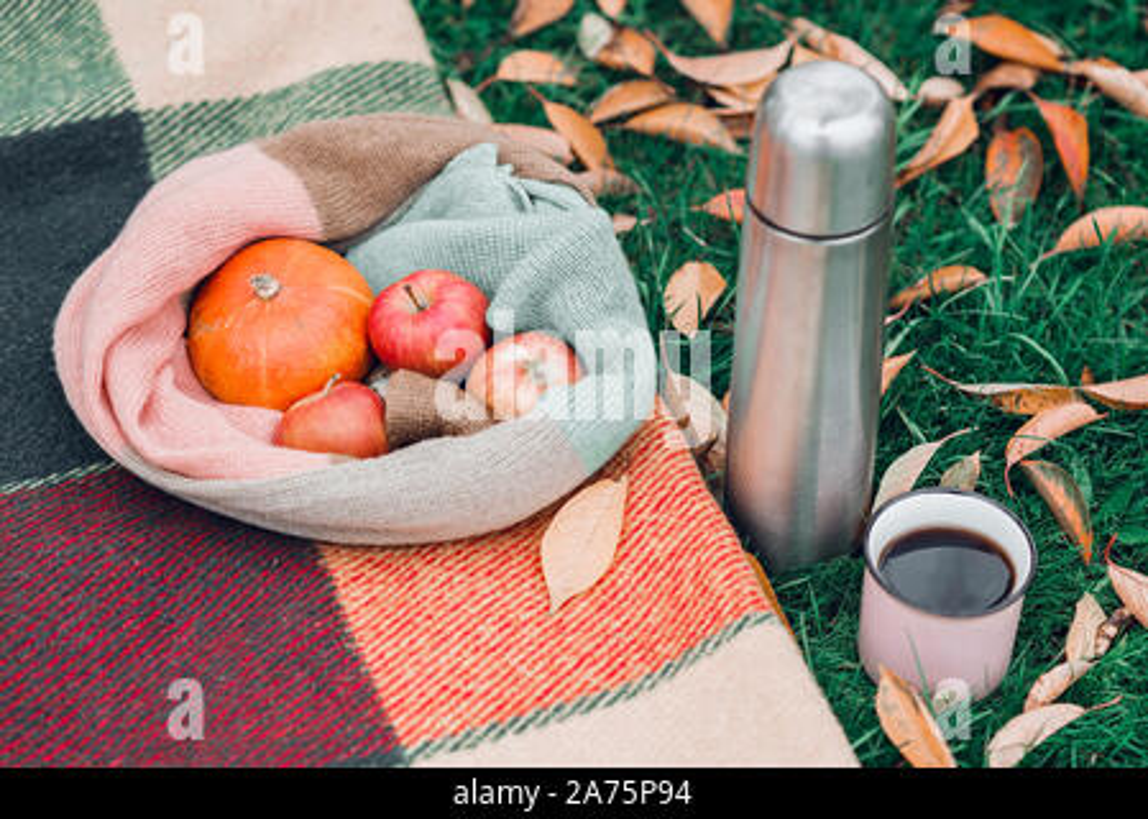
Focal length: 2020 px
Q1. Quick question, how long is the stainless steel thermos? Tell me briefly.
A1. Maybe 265mm.

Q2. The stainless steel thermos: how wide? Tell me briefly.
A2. It measures about 76mm.

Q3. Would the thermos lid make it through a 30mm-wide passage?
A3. no

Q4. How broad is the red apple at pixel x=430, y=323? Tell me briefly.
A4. Maybe 70mm.

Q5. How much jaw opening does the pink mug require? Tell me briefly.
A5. I'd say 86mm.

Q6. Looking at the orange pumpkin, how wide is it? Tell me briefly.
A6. About 115mm.

